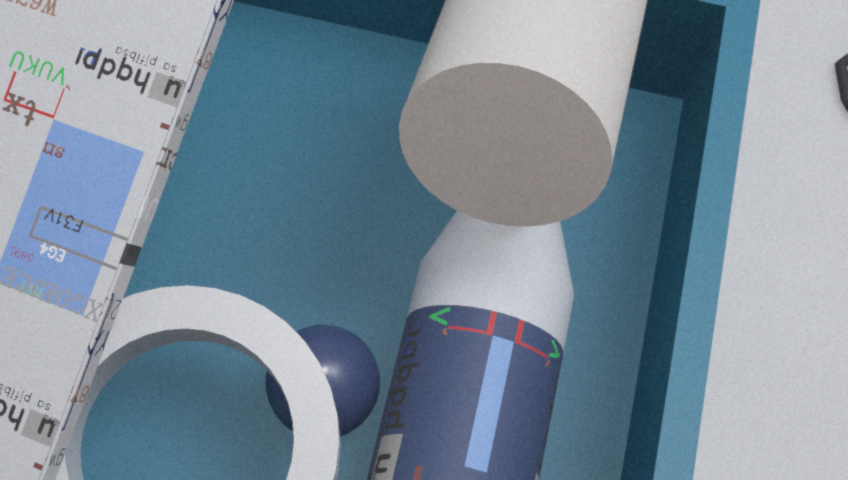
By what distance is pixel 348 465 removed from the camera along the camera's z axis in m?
0.49

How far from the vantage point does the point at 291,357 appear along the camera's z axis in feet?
1.42

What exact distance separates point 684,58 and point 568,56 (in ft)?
0.54

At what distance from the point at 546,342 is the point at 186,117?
149 millimetres

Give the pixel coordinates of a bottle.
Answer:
(478,356)

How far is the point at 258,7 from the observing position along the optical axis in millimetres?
567

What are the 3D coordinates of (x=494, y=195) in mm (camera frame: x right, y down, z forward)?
(23, -14, 412)

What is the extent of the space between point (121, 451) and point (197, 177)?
11.8 centimetres

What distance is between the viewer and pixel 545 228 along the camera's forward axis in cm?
47.6

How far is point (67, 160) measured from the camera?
418mm

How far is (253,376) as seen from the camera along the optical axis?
499 millimetres

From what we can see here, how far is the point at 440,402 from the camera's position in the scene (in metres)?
0.44

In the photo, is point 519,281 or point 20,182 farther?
point 519,281

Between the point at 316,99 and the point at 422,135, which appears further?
the point at 316,99

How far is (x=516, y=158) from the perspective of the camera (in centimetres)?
39.8

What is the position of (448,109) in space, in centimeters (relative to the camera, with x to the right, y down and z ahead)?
(0.7, -4.0, 39.0)

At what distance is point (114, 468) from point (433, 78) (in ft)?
0.68
